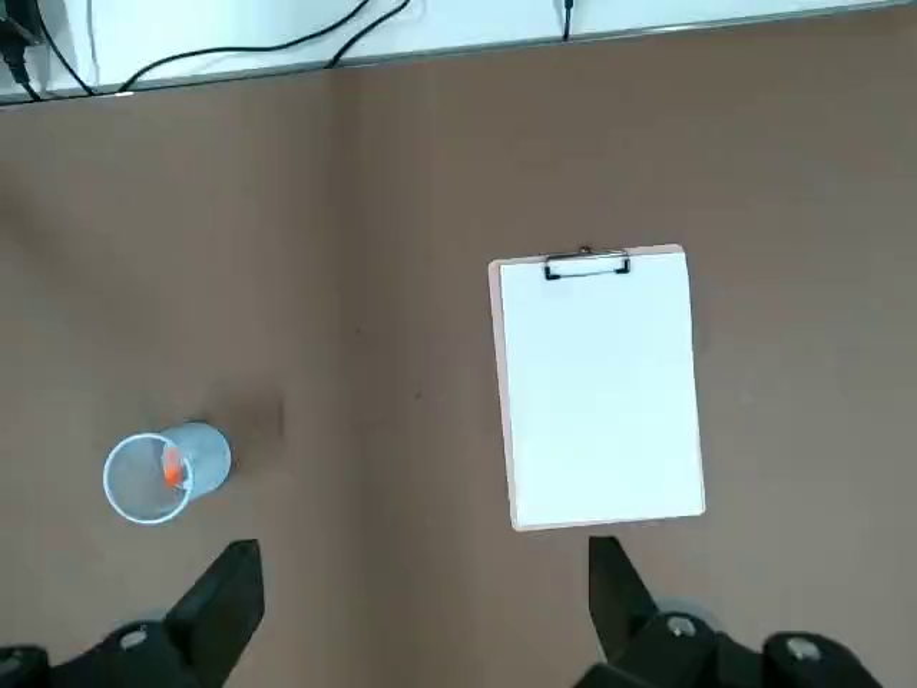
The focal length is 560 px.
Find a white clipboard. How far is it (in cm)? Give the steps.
Position in the image: (601, 403)
Edge pixels: (586, 254), (610, 524)
Span in the image = sqrt((610 - 586)^2 + (524 - 254)^2) = 271 px
Physical span: about 30.8 cm
Distance from the camera = focal length * physical span / span in the image = 560 * 30.8 / 271 = 63.6 cm
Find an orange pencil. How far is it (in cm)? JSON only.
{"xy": [171, 466], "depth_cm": 58.6}
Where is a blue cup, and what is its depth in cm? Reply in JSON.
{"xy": [214, 455], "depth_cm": 60.2}
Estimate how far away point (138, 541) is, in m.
0.64
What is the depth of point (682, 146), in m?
0.63
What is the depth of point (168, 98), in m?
0.64
